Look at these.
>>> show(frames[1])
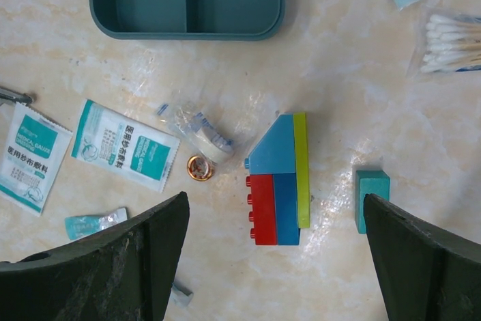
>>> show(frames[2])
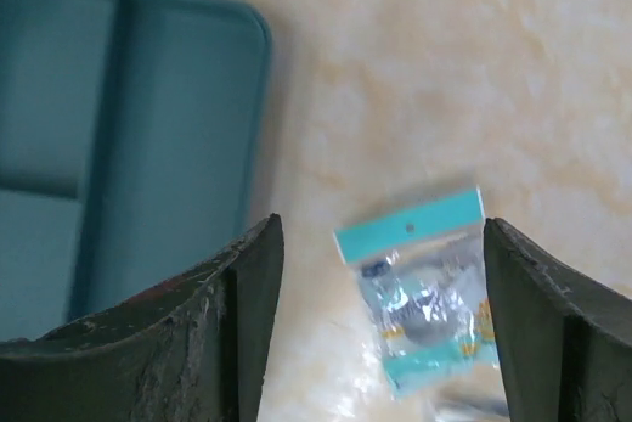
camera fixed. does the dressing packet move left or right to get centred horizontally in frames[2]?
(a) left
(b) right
(a) left
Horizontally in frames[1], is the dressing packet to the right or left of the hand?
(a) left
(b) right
(a) left
